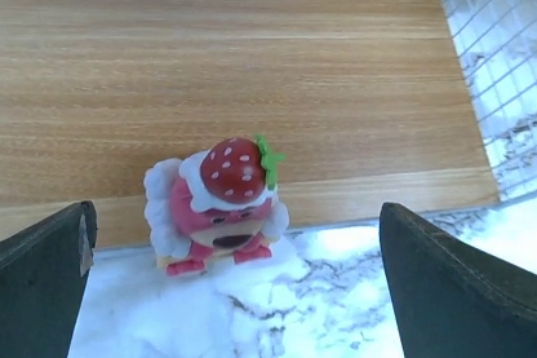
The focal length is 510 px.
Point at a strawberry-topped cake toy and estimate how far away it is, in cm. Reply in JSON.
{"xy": [212, 206], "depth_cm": 16.2}
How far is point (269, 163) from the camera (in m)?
0.15
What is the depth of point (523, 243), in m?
0.27
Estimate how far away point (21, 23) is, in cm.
22.6
